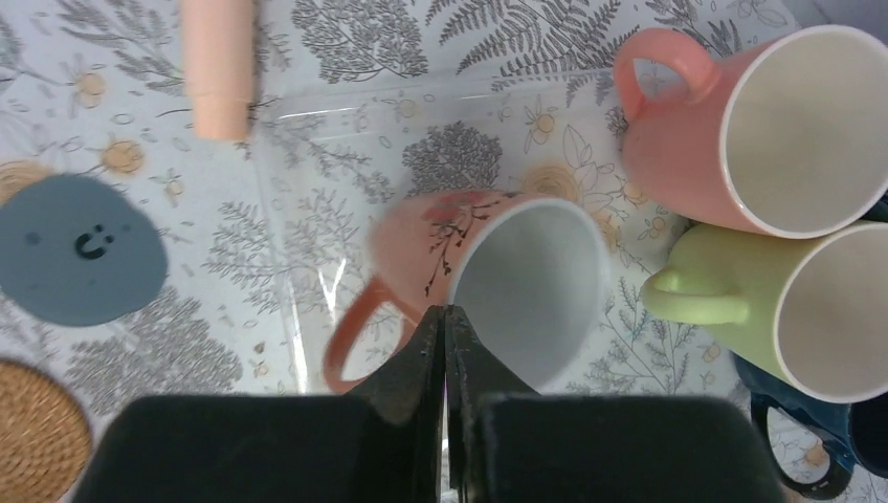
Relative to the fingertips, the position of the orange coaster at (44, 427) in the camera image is lower.
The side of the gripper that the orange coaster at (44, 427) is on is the left.
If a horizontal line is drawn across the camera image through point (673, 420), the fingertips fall above it.
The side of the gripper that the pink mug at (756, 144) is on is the right.
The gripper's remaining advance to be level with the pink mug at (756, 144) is 12 centimetres.
